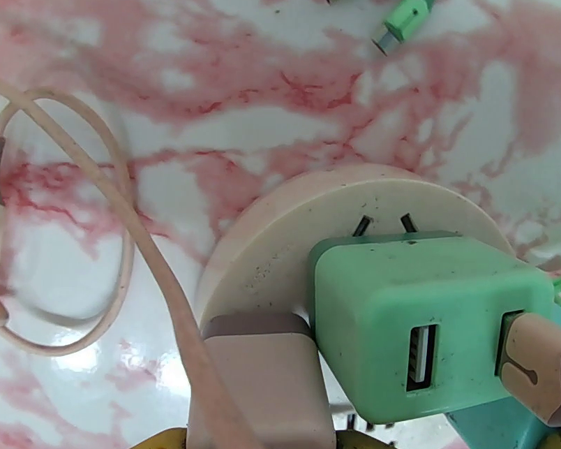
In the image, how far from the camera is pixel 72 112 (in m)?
0.126

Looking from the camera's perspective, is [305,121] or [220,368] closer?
[220,368]

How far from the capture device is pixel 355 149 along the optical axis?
140mm

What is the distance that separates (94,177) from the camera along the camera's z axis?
131mm

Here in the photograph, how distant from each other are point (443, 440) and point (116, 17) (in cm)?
19.9

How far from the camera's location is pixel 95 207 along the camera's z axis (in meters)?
0.134

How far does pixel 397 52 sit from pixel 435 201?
50 mm

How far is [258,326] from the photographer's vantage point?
107 mm

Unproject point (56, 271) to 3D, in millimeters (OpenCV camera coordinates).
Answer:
(-71, 15, 137)

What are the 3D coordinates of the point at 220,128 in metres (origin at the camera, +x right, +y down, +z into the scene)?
(-0.017, -0.027, 0.133)

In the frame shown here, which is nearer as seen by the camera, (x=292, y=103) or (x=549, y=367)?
(x=549, y=367)

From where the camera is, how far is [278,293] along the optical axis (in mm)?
117

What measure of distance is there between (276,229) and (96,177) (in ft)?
0.190

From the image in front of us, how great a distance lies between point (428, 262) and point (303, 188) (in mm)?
44

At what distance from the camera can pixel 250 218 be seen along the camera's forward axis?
5.10 inches

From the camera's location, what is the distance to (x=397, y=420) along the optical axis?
84mm

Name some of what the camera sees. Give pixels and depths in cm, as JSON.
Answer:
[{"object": "round beige socket", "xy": [331, 209], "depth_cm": 11.5}, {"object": "pink plug", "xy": [255, 378], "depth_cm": 8.5}, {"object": "light green plug", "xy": [422, 323], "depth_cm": 8.0}, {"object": "teal plug", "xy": [498, 441], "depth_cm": 9.5}]

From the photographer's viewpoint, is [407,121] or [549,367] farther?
[407,121]
